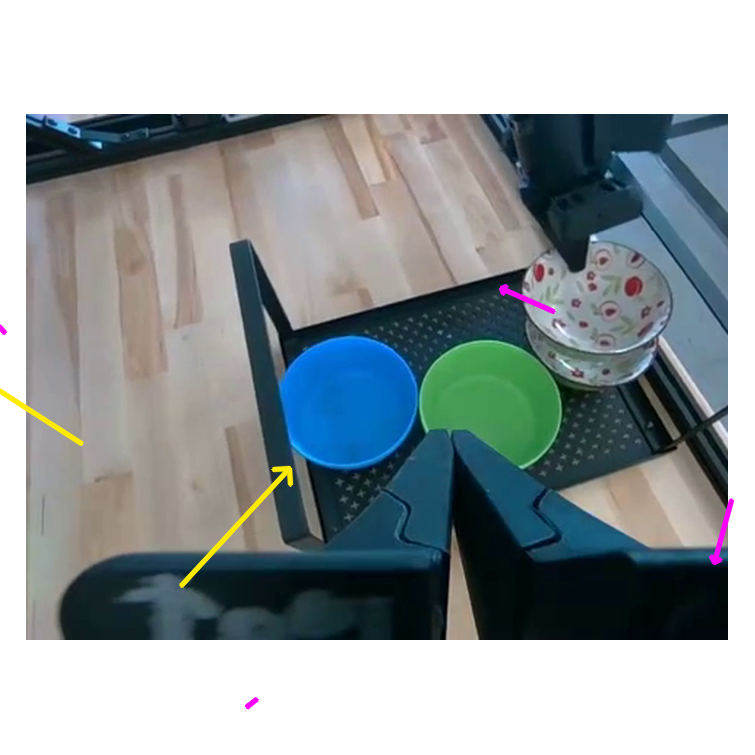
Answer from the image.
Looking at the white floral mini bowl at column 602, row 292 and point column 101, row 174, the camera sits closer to the white floral mini bowl at column 602, row 292.
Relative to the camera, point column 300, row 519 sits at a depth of 10.6 inches.
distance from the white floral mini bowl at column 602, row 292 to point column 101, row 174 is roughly 24.8 inches
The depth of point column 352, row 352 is 17.2 inches.
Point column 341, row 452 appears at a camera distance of 16.8 inches.
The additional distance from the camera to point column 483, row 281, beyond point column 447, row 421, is 2.9 inches.
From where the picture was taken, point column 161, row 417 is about 18.7 inches away.
